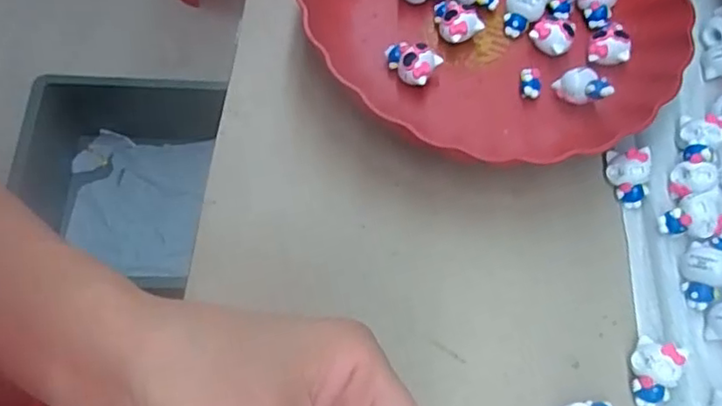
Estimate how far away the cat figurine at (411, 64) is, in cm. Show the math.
Opposite edges: (387, 48), (427, 82)
True size ~ 3.4 cm
Size in pixels = sqrt((427 - 387)**2 + (82 - 48)**2) = 52 px
Focal length ~ 620 px
Distance from the camera = focal length * true size / size in pixels = 620 * 3.4 / 52 = 40.5 cm
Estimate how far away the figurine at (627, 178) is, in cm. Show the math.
Opposite edges: (632, 147), (632, 209)
True size ~ 3.7 cm
Size in pixels = 209 - 147 = 62 px
Distance from the camera = focal length * true size / size in pixels = 620 * 3.7 / 62 = 37.0 cm
